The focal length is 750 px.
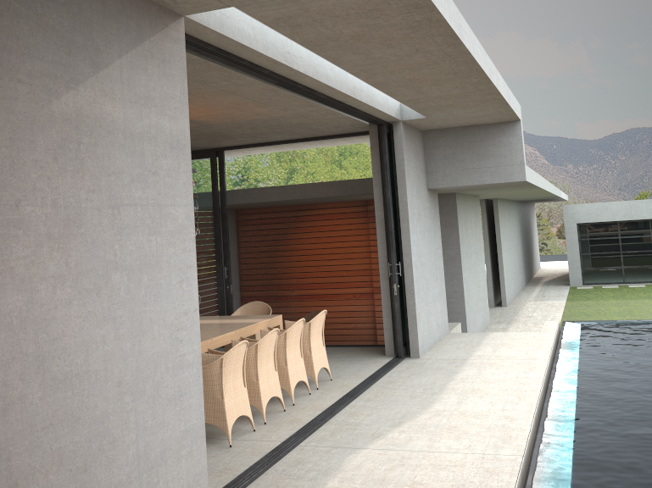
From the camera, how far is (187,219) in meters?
4.63

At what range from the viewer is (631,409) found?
726 cm

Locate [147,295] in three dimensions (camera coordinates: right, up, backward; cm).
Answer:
(-99, -28, -418)

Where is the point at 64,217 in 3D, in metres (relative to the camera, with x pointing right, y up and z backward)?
(-1.24, 0.13, -3.52)

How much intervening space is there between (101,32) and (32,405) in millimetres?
1890

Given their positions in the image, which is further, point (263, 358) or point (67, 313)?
point (263, 358)

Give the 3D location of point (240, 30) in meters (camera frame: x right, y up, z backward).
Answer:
(-0.64, 1.60, -5.48)

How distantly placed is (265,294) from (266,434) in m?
9.15

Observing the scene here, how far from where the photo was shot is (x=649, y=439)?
20.7 feet

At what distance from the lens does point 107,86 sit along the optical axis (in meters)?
3.87

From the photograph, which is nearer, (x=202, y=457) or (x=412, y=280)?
(x=202, y=457)

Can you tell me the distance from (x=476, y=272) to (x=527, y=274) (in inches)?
515

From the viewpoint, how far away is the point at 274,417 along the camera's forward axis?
7.59 m

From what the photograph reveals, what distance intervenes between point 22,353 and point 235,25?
3.06 meters

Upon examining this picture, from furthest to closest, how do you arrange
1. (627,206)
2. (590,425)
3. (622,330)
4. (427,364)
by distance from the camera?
(627,206)
(622,330)
(427,364)
(590,425)

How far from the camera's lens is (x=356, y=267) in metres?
15.4

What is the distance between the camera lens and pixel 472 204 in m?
16.4

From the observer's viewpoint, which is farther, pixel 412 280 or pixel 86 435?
pixel 412 280

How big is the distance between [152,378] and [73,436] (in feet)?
2.28

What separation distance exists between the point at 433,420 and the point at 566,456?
148 cm

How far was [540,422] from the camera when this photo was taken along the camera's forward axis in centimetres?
698

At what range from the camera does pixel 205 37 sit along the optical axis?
5249mm

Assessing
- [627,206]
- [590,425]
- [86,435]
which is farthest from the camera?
[627,206]
